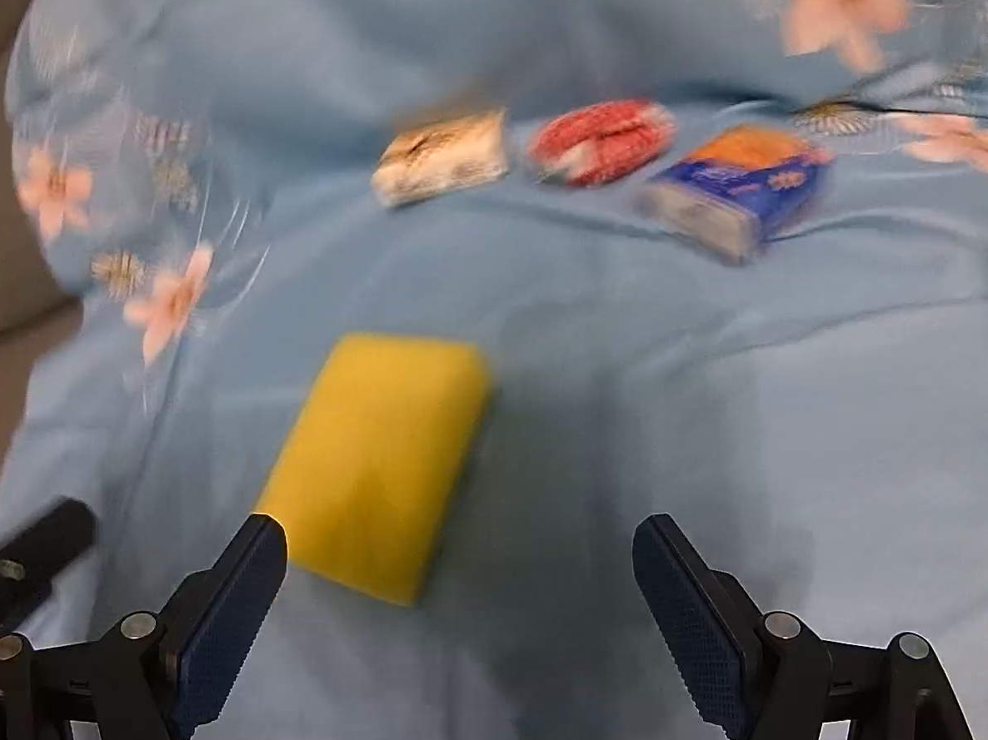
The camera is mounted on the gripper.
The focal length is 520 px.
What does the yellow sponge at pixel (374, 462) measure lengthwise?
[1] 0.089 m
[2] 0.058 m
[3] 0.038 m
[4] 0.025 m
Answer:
[1] 0.089 m
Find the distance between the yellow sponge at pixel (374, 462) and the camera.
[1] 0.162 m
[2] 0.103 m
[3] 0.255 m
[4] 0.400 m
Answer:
[1] 0.162 m
